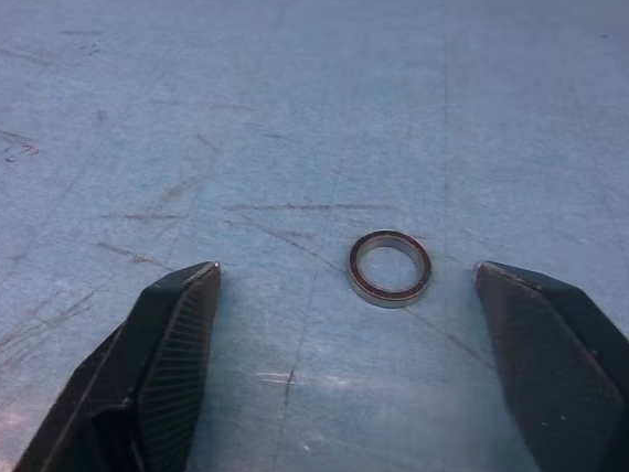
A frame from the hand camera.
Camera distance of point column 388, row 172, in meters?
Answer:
0.14 meters.
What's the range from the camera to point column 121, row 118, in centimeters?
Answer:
15 centimeters.
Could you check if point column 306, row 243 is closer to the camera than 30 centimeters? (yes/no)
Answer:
Yes.
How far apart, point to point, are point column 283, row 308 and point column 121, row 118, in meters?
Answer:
0.09 meters.
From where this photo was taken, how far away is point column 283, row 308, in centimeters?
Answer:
11 centimeters.
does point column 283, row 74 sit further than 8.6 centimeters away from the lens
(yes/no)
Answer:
Yes.
